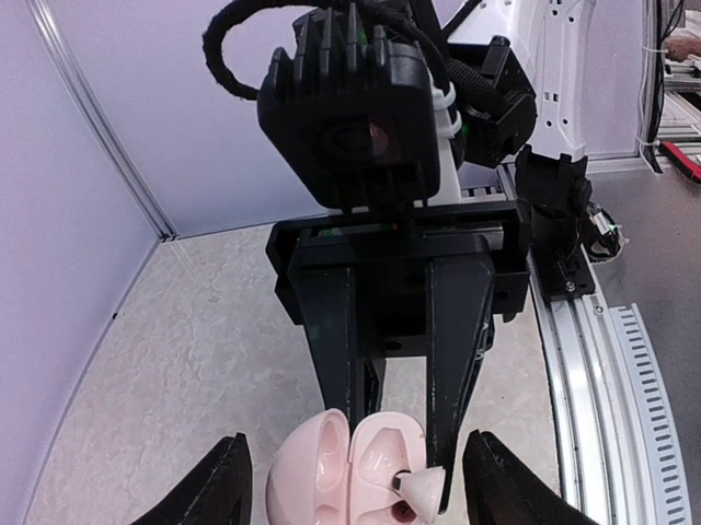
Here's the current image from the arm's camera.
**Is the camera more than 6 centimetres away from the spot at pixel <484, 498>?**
yes

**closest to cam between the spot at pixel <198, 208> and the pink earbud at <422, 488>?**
the pink earbud at <422, 488>

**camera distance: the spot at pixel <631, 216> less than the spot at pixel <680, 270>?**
no

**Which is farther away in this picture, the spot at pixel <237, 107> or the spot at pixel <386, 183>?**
the spot at pixel <237, 107>

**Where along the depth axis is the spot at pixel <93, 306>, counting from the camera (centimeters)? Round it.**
63 centimetres

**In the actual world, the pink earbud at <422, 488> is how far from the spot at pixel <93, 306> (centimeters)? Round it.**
76 centimetres

